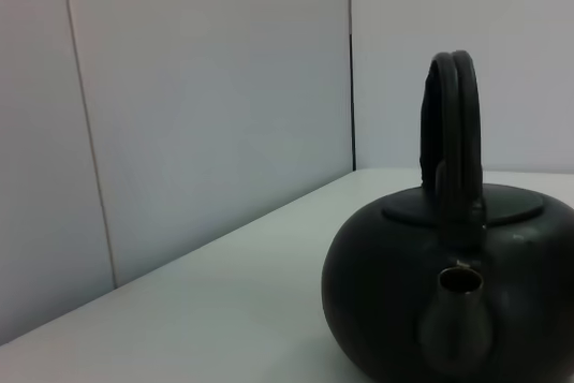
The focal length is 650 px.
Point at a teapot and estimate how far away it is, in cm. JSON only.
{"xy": [464, 312], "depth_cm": 23.8}
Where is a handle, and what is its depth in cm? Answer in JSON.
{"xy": [454, 117], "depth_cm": 27.0}
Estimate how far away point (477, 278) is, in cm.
22.7
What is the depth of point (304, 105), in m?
0.709
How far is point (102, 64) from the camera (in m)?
0.480
